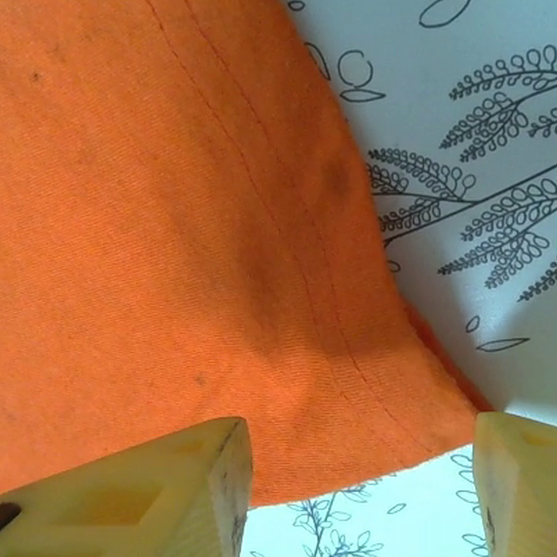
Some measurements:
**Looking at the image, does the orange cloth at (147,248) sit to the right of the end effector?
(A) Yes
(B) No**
B

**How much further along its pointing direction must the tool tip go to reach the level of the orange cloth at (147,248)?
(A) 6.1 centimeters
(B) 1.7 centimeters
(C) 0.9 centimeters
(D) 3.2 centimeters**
D

